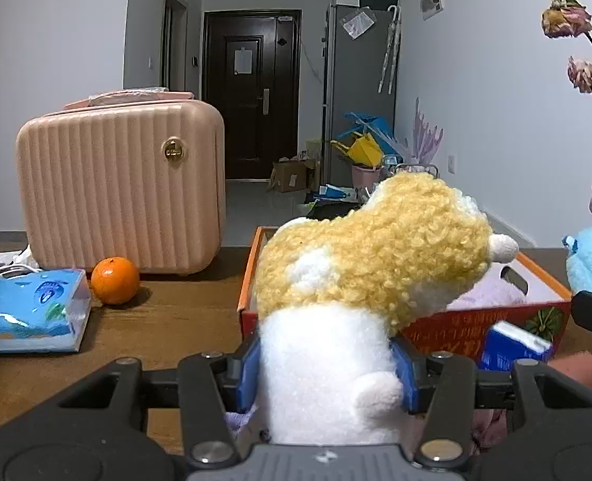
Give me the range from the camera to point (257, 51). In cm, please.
436.2cm
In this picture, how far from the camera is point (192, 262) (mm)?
516mm
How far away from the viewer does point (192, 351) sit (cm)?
37.8cm
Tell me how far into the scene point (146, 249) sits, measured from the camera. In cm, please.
50.6cm
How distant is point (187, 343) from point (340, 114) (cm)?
279.1cm
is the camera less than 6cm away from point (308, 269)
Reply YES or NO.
NO
